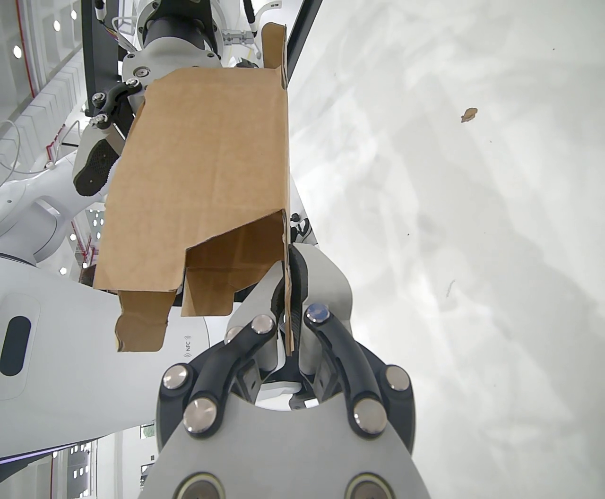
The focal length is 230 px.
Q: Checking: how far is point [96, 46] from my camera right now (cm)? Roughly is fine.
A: 60 cm, roughly.
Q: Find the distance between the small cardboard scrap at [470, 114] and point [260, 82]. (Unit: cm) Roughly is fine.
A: Best guess: 19 cm.
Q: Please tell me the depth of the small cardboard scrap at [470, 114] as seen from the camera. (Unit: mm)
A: Roughly 189 mm.
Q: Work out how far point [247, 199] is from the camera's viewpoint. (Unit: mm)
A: 99 mm, roughly.
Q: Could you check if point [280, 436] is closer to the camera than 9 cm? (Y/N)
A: Y
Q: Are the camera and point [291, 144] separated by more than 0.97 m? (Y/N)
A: N
